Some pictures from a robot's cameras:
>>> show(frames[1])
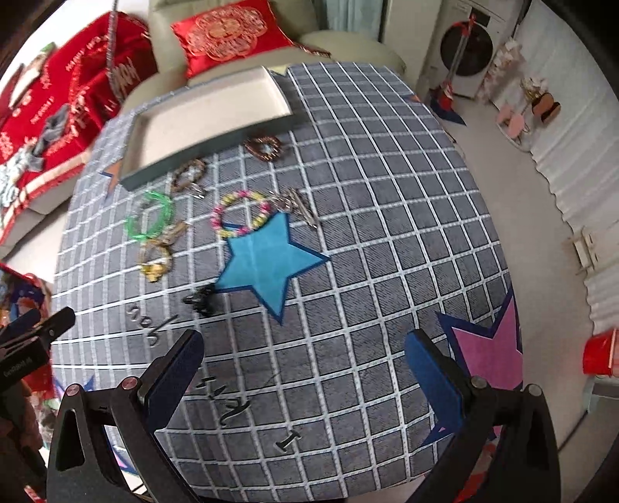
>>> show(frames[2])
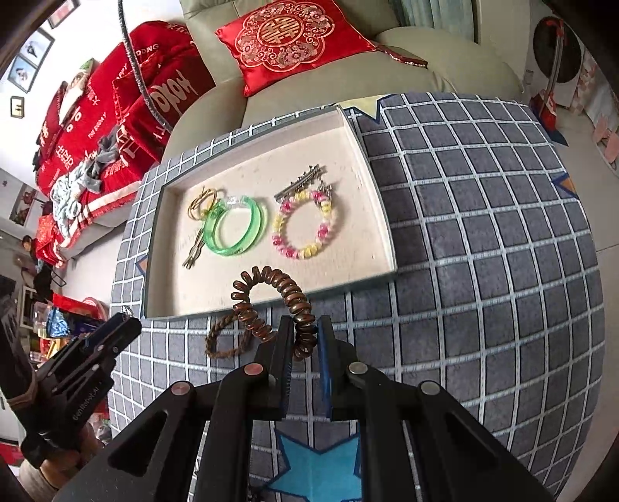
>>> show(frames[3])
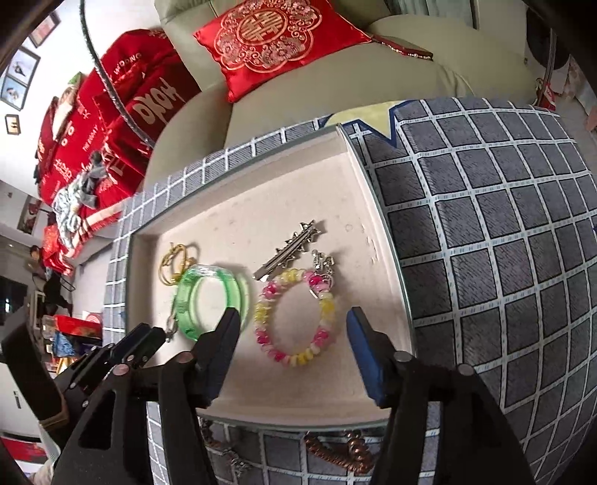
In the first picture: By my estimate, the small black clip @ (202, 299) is 23.8 cm from the camera.
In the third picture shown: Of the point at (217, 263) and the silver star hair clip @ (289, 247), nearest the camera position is the silver star hair clip @ (289, 247).
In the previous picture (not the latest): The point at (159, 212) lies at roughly 30.6 cm from the camera.
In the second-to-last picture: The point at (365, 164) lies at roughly 20.6 cm from the camera.
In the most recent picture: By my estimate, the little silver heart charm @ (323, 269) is 16.2 cm from the camera.
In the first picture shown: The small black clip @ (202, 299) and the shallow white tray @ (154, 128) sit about 37.7 cm from each other.
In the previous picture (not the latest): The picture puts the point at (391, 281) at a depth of 19.2 cm.
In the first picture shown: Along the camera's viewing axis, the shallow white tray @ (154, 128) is 34.9 cm out.
